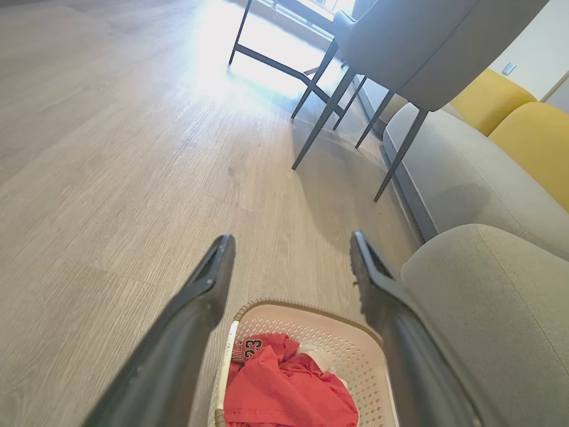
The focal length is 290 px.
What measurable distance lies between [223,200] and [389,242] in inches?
24.18

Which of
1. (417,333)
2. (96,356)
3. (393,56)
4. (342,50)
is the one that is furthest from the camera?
(342,50)

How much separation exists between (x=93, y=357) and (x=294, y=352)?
332 millimetres

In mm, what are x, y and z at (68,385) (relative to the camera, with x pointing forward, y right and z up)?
(426, -312, -250)

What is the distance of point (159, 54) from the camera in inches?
53.23

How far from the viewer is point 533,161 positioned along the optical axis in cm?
146.6

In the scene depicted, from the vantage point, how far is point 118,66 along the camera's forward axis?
1.141 m

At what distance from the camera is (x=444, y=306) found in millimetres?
590

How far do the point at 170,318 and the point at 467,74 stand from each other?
3.673 ft

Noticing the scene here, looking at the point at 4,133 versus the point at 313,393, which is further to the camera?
the point at 4,133

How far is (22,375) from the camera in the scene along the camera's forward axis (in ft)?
1.354

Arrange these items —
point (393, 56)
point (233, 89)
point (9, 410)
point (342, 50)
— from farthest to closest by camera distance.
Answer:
point (233, 89)
point (342, 50)
point (393, 56)
point (9, 410)

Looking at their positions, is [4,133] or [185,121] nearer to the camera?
[4,133]

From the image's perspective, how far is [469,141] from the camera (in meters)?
1.223

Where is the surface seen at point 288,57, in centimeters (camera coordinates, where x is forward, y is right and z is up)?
(219.6, 2.9, 121.7)

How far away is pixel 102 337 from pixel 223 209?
426mm

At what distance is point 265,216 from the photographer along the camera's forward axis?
0.882 metres

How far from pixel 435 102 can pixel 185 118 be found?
908mm

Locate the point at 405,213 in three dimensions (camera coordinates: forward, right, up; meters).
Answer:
(1.264, 0.539, 0.003)

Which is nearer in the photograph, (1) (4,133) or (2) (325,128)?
(1) (4,133)

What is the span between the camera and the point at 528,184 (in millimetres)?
1048

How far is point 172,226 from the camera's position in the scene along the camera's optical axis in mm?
722

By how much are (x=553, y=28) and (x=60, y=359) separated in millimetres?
3393
